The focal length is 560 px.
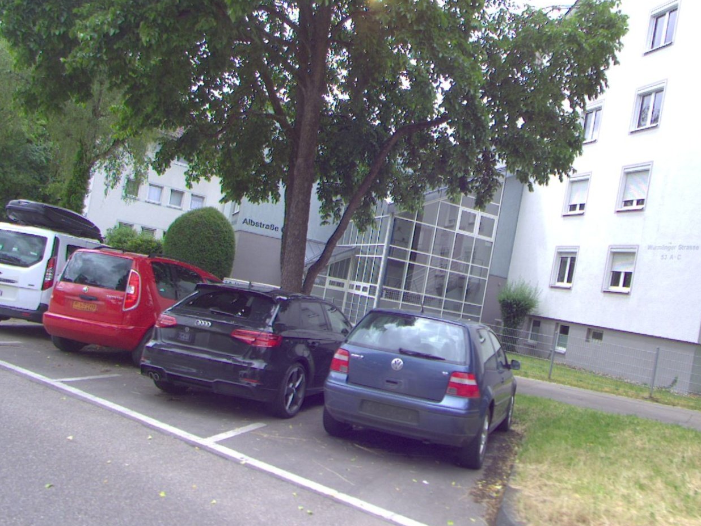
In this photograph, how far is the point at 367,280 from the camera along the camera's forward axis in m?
23.3

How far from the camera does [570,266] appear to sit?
65.7 ft

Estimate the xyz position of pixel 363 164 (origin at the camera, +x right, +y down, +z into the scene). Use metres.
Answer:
(0.42, -2.73, 16.50)

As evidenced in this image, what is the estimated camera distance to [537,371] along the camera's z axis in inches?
618

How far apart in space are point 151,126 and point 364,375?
1019 centimetres

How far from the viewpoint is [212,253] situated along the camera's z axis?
76.2 ft

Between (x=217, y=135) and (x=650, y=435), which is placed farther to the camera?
(x=217, y=135)

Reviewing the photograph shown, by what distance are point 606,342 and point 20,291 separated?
15823 millimetres

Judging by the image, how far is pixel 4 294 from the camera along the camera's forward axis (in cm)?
1004

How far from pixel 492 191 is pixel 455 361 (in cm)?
866

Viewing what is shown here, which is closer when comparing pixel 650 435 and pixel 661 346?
pixel 650 435

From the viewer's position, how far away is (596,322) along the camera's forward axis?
58.9 ft

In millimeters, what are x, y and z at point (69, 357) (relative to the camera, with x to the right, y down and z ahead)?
(-4034, 1341, 8640)

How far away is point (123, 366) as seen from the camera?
340 inches

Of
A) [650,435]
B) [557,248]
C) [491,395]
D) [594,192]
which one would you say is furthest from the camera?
[557,248]

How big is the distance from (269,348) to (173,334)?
1.08 m

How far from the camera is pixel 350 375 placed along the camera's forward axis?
17.8 feet

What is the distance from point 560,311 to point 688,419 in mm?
9642

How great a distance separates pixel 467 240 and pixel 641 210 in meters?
9.17

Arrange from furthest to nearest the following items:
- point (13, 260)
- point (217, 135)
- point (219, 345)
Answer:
point (217, 135), point (13, 260), point (219, 345)

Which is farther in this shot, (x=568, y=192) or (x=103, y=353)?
(x=568, y=192)

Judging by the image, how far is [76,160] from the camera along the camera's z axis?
90.5 feet

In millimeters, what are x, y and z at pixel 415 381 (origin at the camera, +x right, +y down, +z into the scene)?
(607, 1058, 5127)
